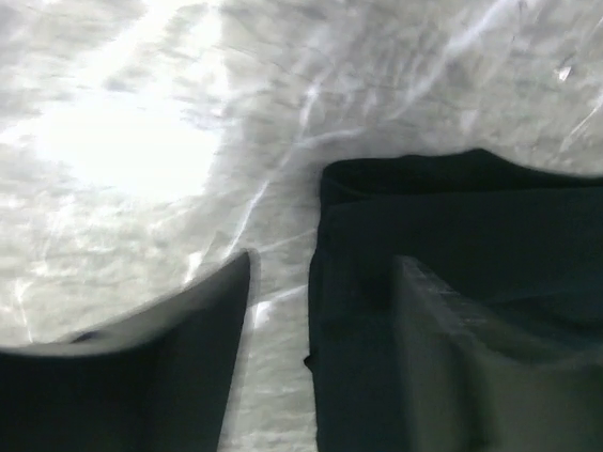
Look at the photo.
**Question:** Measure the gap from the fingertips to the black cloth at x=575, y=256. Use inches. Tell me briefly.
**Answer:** Estimated at 5.6 inches.

